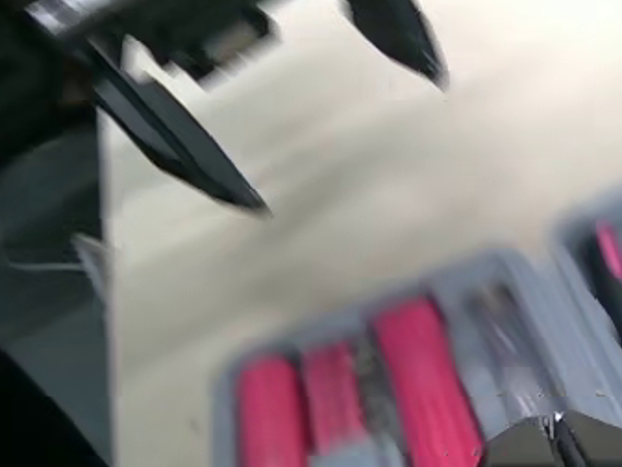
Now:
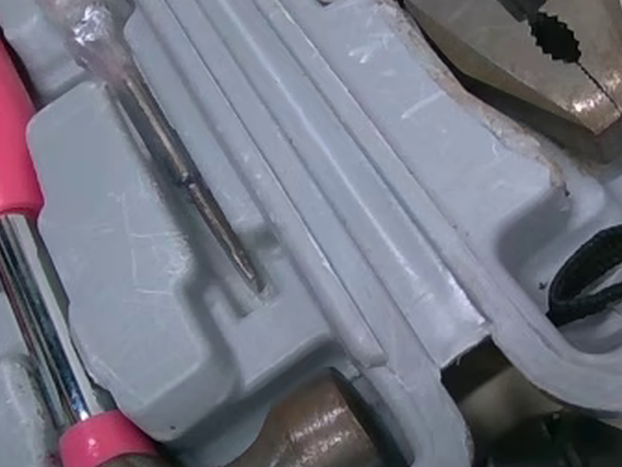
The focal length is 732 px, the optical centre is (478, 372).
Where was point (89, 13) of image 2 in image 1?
hidden
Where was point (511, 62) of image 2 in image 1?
out of view
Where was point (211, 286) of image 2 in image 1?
out of view
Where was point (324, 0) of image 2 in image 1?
out of view
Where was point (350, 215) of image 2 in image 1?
out of view
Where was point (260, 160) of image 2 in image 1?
out of view
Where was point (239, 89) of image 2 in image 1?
out of view
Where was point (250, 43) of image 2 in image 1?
out of view
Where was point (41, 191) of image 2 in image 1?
out of view
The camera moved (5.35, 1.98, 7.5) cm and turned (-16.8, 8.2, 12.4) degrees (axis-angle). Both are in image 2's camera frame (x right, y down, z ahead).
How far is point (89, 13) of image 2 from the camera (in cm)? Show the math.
Match in image 1: hidden, so can't triangulate
Estimated depth ~ 12.7 cm
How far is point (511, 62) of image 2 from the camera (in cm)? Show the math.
Match in image 1: out of view, so can't triangulate
Estimated depth ~ 10.1 cm
